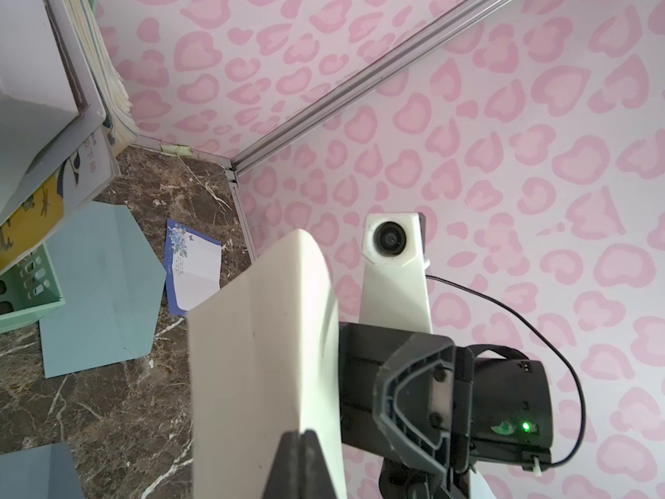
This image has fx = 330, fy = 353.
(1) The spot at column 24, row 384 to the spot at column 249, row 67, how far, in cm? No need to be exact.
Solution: About 51 centimeters.
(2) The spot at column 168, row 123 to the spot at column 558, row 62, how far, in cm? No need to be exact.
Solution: About 67 centimeters.
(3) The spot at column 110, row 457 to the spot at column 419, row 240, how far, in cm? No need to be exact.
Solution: About 44 centimeters.
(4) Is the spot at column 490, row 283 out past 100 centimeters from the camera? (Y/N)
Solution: N.
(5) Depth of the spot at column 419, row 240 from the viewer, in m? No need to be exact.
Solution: About 0.21 meters.
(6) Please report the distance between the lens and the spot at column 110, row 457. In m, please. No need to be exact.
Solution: About 0.38 meters.
